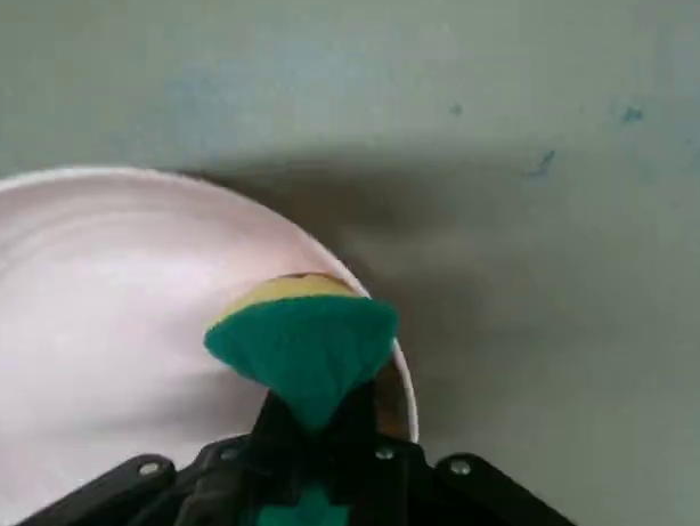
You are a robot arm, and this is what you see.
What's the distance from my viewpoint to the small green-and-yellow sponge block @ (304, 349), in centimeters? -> I'd say 13 centimeters.
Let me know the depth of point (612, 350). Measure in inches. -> Around 7 inches.
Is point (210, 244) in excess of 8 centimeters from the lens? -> Yes
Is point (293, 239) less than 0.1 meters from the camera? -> No
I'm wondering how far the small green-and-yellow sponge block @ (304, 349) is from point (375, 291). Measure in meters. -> Best guess: 0.04 meters.
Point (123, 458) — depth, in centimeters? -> Close to 18 centimeters.
